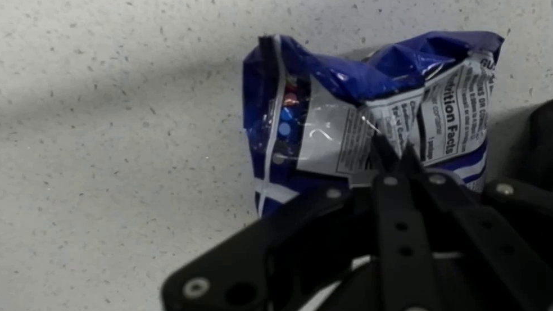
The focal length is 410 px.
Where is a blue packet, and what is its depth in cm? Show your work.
Pixel: (411, 94)
Endpoints: (244, 126), (486, 120)
Size in the image = √((486 - 244)² + (126 - 120)²) = 242 px
Real size ≈ 10.1 cm
Depth = focal length · real size / size in the image = 410 · 10.1 / 242 = 17.1 cm
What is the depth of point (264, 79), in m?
0.157
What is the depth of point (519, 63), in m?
0.212
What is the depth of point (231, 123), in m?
0.223
